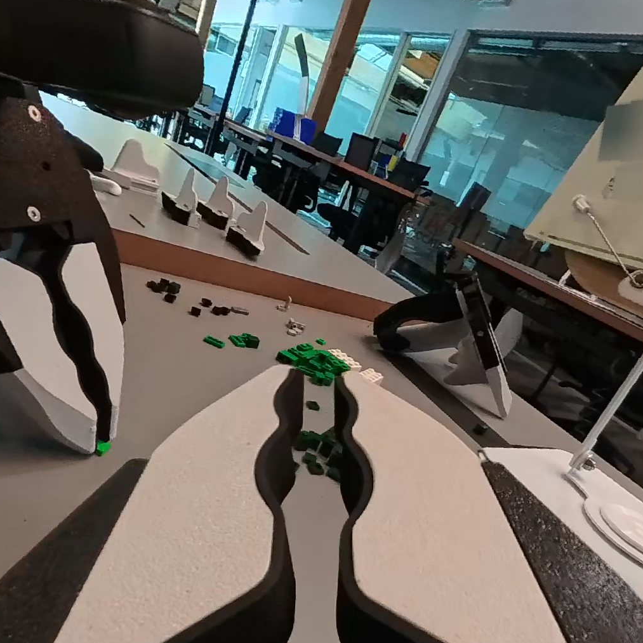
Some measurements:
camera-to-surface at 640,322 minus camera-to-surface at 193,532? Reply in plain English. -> About 1.759 m further away.
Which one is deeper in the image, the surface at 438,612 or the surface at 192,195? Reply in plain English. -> The surface at 192,195 is farther.
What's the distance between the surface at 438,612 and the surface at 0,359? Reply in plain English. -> Roughly 0.192 m in a straight line.
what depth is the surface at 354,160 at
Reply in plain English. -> The depth is 4.811 m.
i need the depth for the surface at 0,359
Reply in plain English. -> It's 0.194 m away.
